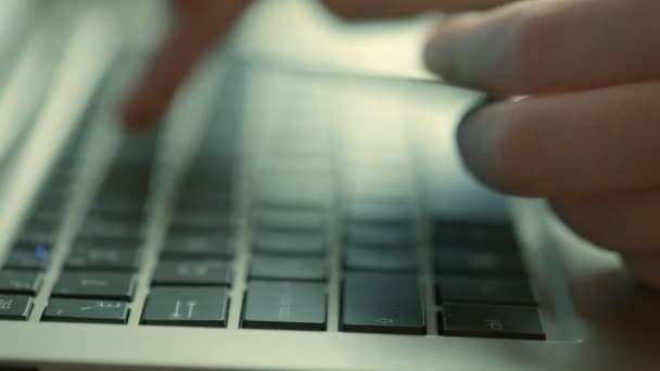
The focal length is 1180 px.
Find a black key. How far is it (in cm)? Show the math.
Position in the image: (491, 321)
Opposite edges: (440, 318), (542, 325)
Apparent size = sqrt((542 - 440)^2 + (325 - 318)^2) = 102 px
Real size: about 1.7 cm
Depth = focal length * real size / apparent size = 1180 * 1.7 / 102 = 19.7 cm
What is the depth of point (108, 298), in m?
0.20
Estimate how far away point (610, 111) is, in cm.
19.0
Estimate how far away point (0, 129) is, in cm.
24.3
